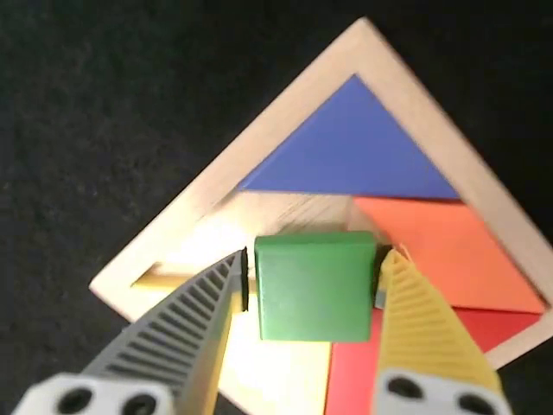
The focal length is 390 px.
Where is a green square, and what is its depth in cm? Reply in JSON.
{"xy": [315, 286], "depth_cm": 11.9}
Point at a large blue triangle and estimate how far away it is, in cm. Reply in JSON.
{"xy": [353, 145], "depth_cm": 11.2}
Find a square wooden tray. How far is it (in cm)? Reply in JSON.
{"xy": [170, 239], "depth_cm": 12.7}
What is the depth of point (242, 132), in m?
0.114
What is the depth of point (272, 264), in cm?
11.6
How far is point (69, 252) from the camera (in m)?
0.131
